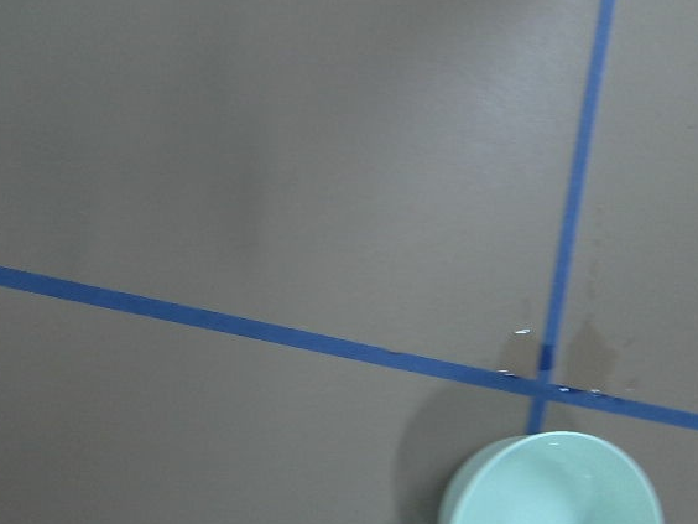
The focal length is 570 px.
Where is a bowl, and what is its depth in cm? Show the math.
Pixel: (545, 506)
Endpoints: (442, 505), (659, 505)
Apparent size = 659 − 442 = 217 px
Real size ≈ 11.3 cm
Depth = focal length × real size / apparent size = 570 × 11.3 / 217 = 29.7 cm
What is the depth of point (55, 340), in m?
0.276
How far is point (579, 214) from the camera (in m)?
0.338
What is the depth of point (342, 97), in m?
0.311
